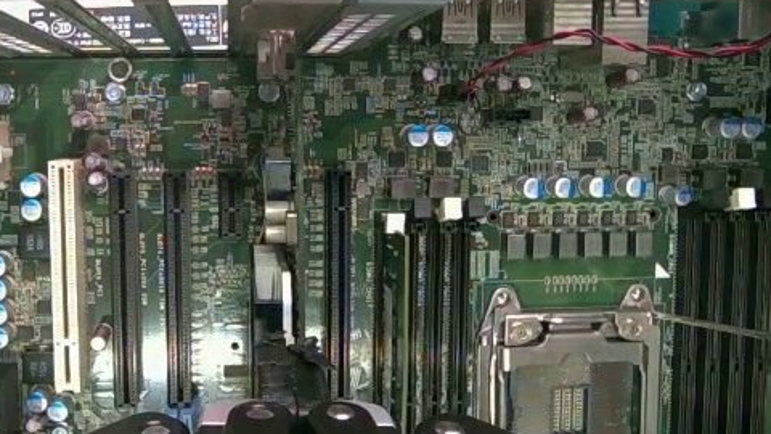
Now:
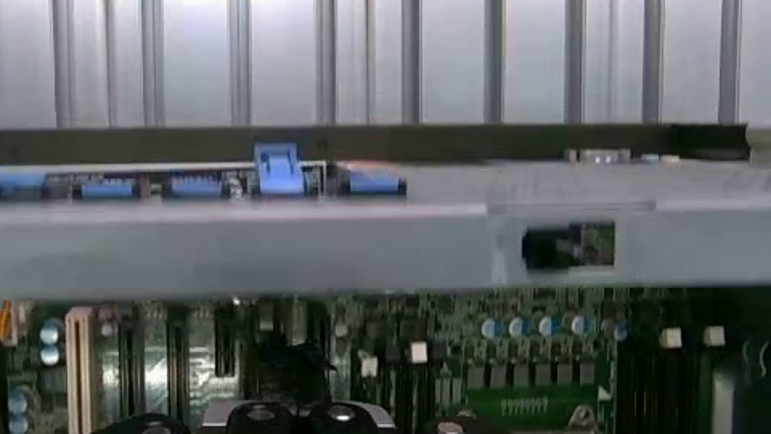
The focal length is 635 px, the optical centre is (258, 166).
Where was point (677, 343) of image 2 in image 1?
[750, 203]
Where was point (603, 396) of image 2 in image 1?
[660, 274]
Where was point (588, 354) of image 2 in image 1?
[644, 225]
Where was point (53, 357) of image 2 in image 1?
[35, 213]
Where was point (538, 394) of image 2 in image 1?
[587, 271]
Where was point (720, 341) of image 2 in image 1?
out of view
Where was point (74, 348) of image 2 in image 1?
[58, 199]
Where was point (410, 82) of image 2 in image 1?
out of view
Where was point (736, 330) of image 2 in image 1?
out of view
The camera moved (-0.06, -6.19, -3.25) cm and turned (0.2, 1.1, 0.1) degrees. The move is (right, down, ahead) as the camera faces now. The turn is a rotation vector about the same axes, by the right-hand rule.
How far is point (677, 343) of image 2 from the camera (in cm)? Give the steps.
Match in image 1: (750, 203)
Lens distortion: small
Without the rotation = (750, 203) rotated by (-0.2, -1.1, -0.1) degrees = (731, 204)
Shift in y = 204 - 343 = -139 px
Pixels from centre = 204 - 166 = 38 px
Depth = (focal length * move down - pixels from centre * move ahead) / shift = (635 * (-6.19) - 38 * (-3.25)) / (-139) = (-3930.65 - (-123.5)) / (-139) = -3807.15 / (-139) = 27.4 cm
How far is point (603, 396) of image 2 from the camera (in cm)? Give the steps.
Match in image 1: (660, 274)
Lens distortion: small
Without the rotation = (660, 274) rotated by (-0.2, -1.1, -0.1) degrees = (644, 274)
Shift in y = 274 - 396 = -122 px
Pixels from centre = 274 - 166 = 108 px
Depth = (focal length * move down - pixels from centre * move ahead) / shift = (635 * (-6.19) - 108 * (-3.25)) / (-122) = (-3930.65 - (-351)) / (-122) = -3579.65 / (-122) = 29.3 cm
